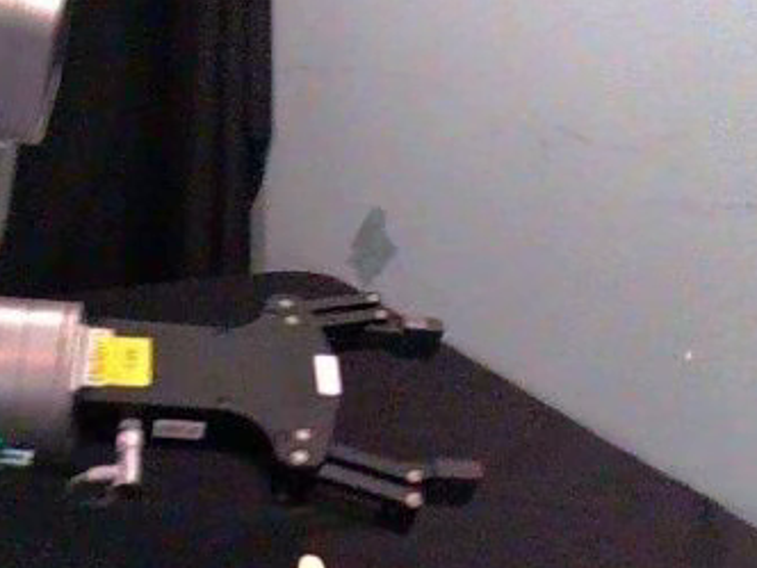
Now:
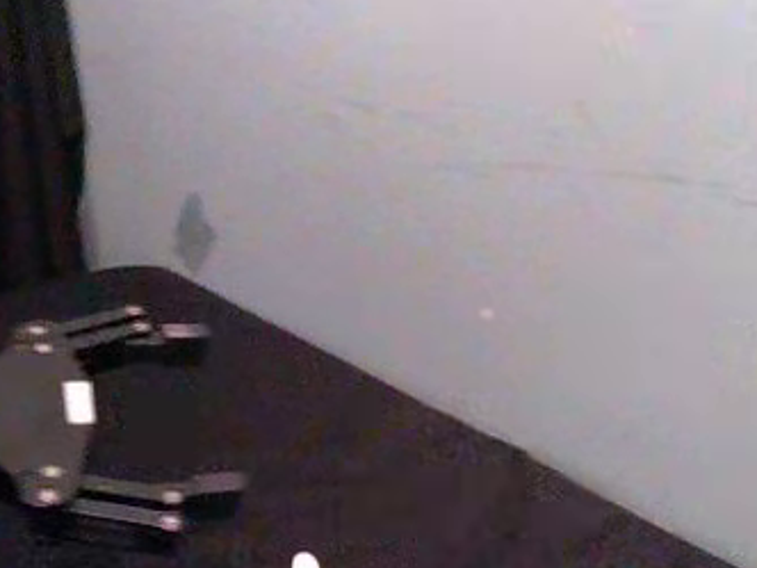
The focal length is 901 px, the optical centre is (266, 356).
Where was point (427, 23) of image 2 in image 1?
[664, 60]
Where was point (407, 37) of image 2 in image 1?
[638, 72]
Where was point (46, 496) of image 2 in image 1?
[299, 457]
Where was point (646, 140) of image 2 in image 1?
out of view
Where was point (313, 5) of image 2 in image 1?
[539, 34]
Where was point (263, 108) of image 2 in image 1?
[467, 130]
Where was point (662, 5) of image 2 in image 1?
out of view
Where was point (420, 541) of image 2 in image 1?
out of view
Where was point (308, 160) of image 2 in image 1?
[510, 185]
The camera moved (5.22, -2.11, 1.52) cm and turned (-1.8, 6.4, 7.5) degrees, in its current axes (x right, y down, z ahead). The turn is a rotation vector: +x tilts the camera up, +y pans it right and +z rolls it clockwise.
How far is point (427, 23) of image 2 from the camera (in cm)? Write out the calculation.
Same point in image 1: (664, 60)
Lens distortion: small
Corrected for the turn = (664, 60) rotated by (1.8, -6.4, -7.5) degrees = (511, -1)
Parallax in x = 511 - 427 = 84 px
Pixels from centre = 511 - 266 = 245 px
Depth = (focal length * move right - pixels from centre * move ahead) / parallax = (901 * 5.22 - 245 * 1.52) / 84 = (4703.22 - 372.4) / 84 = 4330.82 / 84 = 51.6 cm
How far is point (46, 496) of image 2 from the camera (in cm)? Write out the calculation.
Same point in image 1: (299, 457)
Lens distortion: small
Corrected for the turn = (299, 457) rotated by (1.8, -6.4, -7.5) degrees = (210, 430)
Parallax in x = 210 - 46 = 164 px
Pixels from centre = 210 - 266 = -56 px
Depth = (focal length * move right - pixels from centre * move ahead) / parallax = (901 * 5.22 - (-56) * 1.52) / 164 = (4703.22 - (-85.12)) / 164 = 4788.34 / 164 = 29.2 cm
